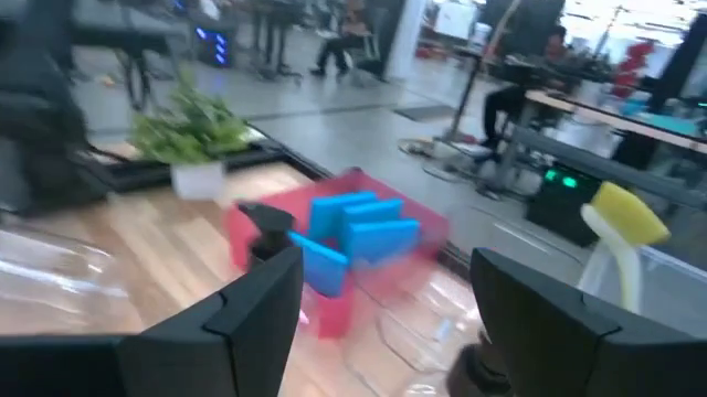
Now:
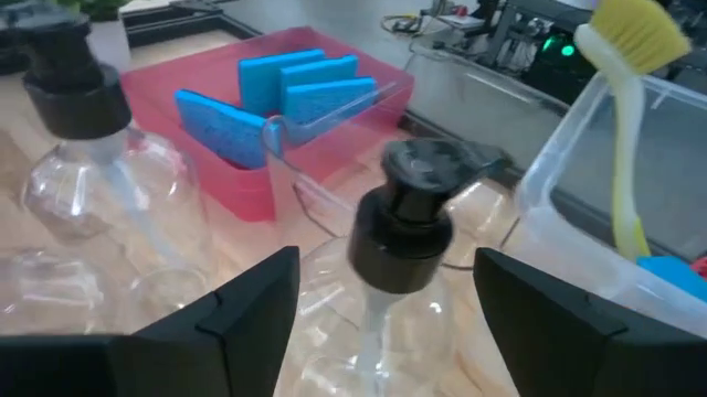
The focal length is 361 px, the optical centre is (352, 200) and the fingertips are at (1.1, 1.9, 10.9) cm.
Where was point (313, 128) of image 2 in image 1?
[378, 266]
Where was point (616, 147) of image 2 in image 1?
[624, 302]
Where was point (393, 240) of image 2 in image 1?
[482, 384]
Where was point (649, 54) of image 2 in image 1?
[638, 234]
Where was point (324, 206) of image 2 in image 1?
[401, 337]
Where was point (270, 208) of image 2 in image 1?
[339, 330]
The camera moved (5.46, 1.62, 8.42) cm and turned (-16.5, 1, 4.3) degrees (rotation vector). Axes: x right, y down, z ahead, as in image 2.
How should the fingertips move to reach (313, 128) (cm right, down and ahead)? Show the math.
Same point in image 1: (378, 266)
Lens distortion: small
Without the rotation = (378, 266) rotated by (16.5, -1, -4.3) degrees = (372, 159)
Shift in x = 372 - 313 = 59 px
Pixels from centre = 372 - 352 = 20 px
Depth = (focal length * move right - pixels from centre * move ahead) / shift = (361 * 5.46 - 20 * 8.42) / 59 = (1971.06 - 168.4) / 59 = 1802.66 / 59 = 30.6 cm
Right of the camera = (x - centre x) * depth / focal length = (313 - 352) * 30.6 / 361 = -3.3 cm
Down from the camera = (y - centre y) * depth / focal length = (128 - 200) * 30.6 / 361 = -6.1 cm
Offset = (right, down, depth) - fingertips = (-3.3, -6.1, 30.6) - (1.1, 1.9, 10.9) = (-4.4, -8.0, 19.7) cm
Would closing now pinch that exact spot? no
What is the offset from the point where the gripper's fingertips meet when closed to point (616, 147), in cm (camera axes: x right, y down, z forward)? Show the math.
Same point in image 1: (624, 302)
Lens distortion: small
Without the rotation = (624, 302) rotated by (16.5, -1, -4.3) degrees = (609, 176)
Shift in y = 176 - 147 = 29 px
Pixels from centre = 176 - 200 = -24 px
Depth = (focal length * move down - pixels from centre * move ahead) / shift = (361 * 1.62 - (-24) * 8.42) / 29 = (584.82 - (-202.08)) / 29 = 786.9 / 29 = 27.1 cm
Right of the camera ≈ 20.1 cm
Down from the camera ≈ -4.0 cm
Offset = (right, down, depth) - fingertips = (20.1, -4.0, 27.1) - (1.1, 1.9, 10.9) = (19.0, -5.9, 16.2) cm
Would closing now pinch that exact spot? no
